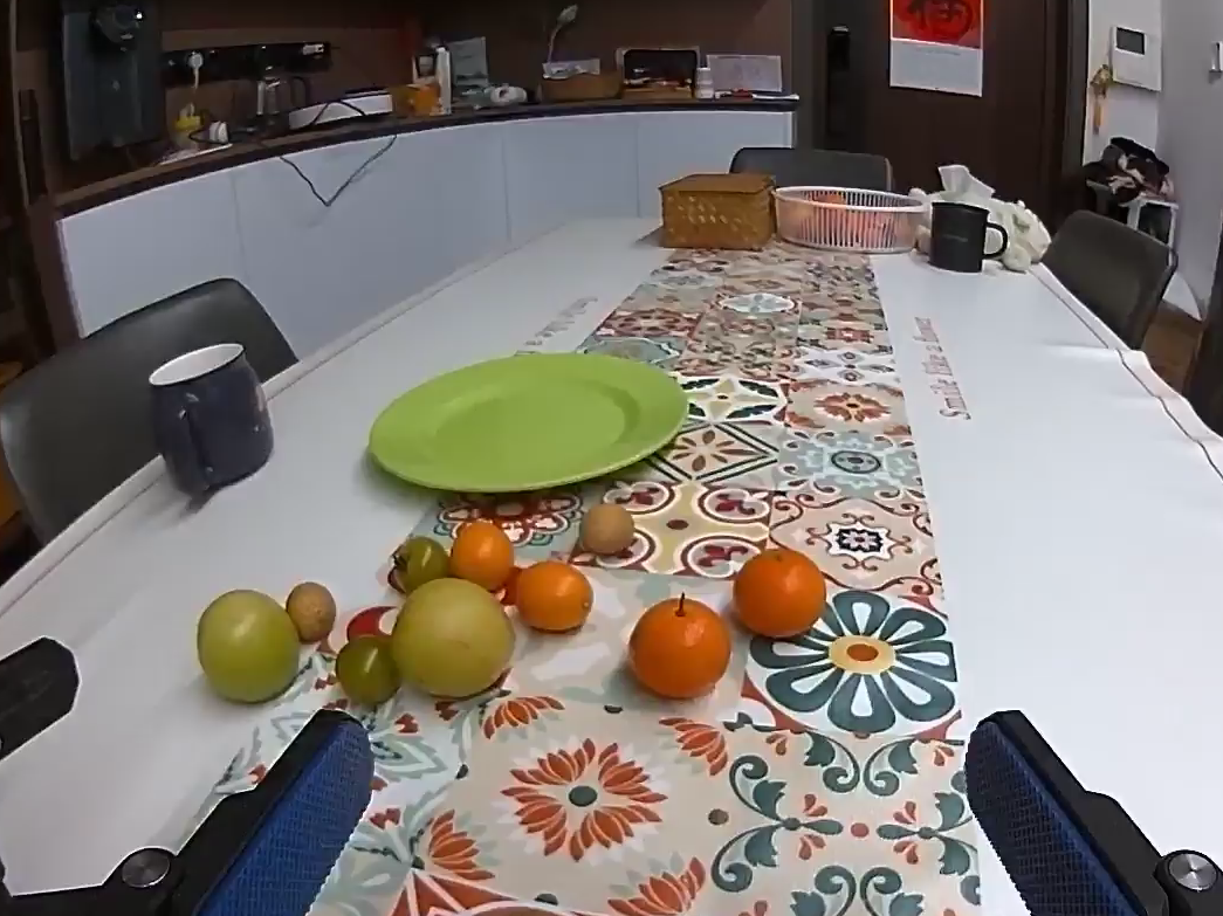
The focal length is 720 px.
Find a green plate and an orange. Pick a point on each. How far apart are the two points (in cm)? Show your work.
Green plate: at (526, 420), depth: about 51.2 cm
Orange: at (681, 642), depth: about 27.5 cm
Difference across the image: about 15.6 cm
Depth difference = 51.2 - 27.5 = 23.7 cm
Distance = sqrt(difference across the image^2 + depth difference^2) = sqrt(15.6^2 + 23.7^2) = 28.4 cm
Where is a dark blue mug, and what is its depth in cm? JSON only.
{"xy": [213, 431], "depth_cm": 42.9}
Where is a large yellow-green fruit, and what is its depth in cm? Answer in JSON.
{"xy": [246, 632], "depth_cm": 26.7}
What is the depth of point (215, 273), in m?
1.050
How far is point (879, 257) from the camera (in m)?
1.016
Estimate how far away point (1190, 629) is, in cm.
30.2
